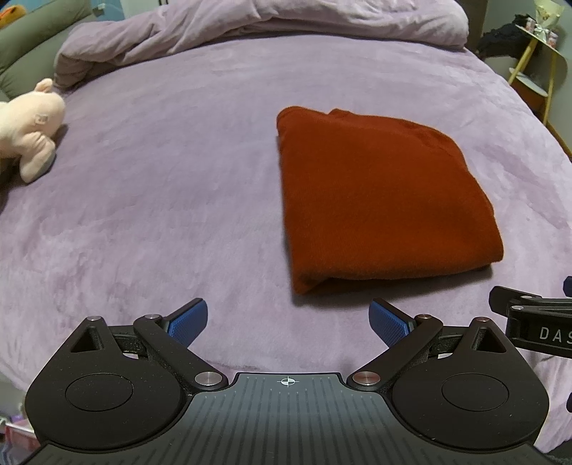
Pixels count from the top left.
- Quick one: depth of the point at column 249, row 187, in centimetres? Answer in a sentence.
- Along the camera's viewing axis, the point at column 249, row 187 is 31.2 centimetres out.
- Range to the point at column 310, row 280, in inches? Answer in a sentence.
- Along the camera's viewing axis, the point at column 310, row 280 is 8.3 inches out.
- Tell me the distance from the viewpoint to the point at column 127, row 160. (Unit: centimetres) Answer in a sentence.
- The point at column 127, row 160 has a depth from the camera of 36.8 centimetres.
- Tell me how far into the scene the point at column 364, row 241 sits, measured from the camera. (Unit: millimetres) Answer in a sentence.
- The camera sees the point at column 364, row 241 at a depth of 208 millimetres.
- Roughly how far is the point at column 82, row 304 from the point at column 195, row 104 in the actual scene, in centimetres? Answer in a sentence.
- The straight-line distance between the point at column 82, row 304 and the point at column 195, row 104 is 39.1 centimetres.
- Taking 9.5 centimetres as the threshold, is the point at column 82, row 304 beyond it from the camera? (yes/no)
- Yes.
